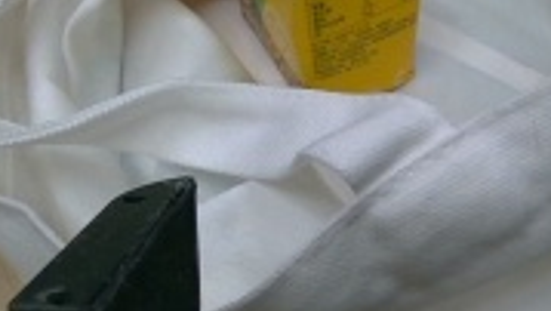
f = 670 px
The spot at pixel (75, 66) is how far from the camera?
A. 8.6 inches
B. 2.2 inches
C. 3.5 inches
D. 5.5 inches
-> A
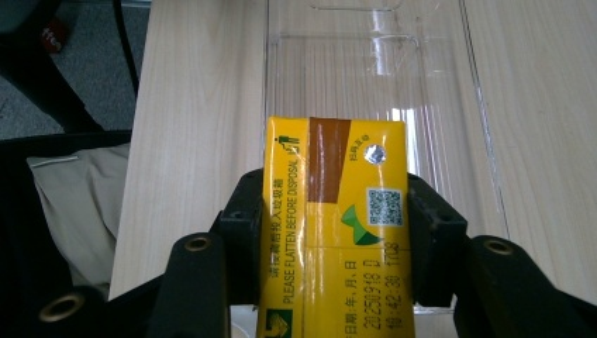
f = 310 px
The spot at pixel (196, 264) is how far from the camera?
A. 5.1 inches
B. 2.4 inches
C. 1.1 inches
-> B
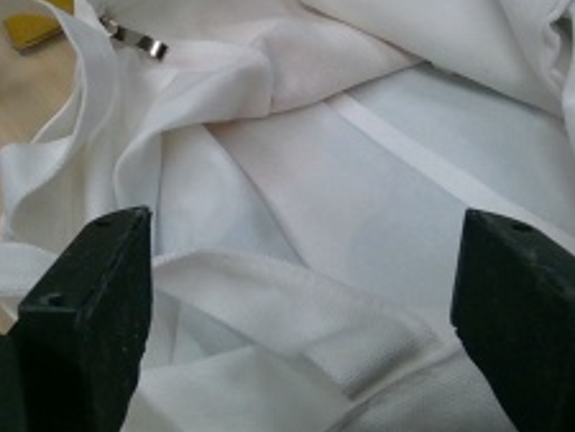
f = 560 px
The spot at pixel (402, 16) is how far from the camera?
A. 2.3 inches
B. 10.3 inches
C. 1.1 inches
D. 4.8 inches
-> B
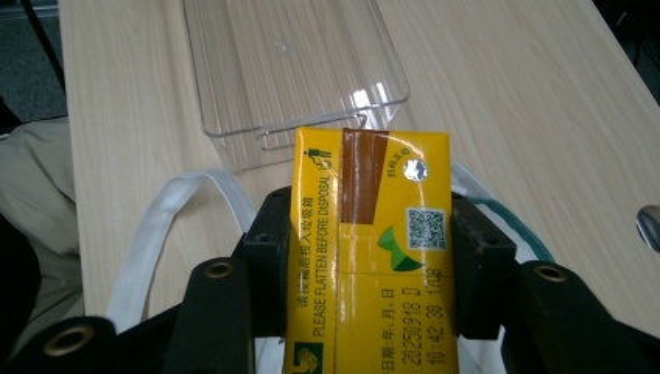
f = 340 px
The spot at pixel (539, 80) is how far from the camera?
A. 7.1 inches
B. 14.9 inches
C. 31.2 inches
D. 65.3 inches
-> B
